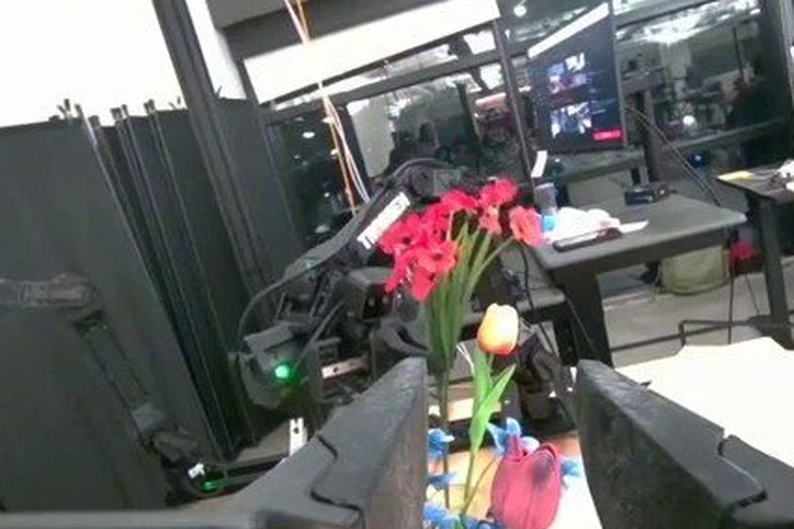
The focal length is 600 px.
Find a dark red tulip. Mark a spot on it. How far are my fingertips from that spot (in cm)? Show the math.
Where the fingertips would meet: at (511, 379), depth ≈ 10.9 cm
Dark red tulip: at (526, 483), depth ≈ 30.5 cm
Ahead = object depth − fingertip depth = 30.5 − 10.9 = 19.6 cm
Right of the fingertips ≈ 2.7 cm
Down from the fingertips ≈ 8.6 cm
Total distance = √(ahead² + right² + down²) = √(19.6² + 2.7² + 8.6²) = 21.6 cm
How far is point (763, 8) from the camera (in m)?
3.484
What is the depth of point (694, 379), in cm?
66.5
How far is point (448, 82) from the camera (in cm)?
355.7
